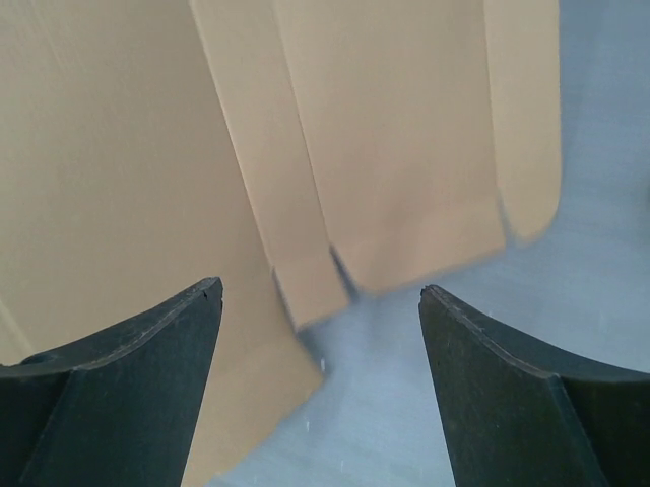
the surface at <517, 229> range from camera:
39.7 centimeters
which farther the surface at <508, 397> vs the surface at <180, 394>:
The surface at <180, 394>
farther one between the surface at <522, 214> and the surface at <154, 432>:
The surface at <522, 214>
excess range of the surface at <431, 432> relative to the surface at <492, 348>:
28.8 centimeters
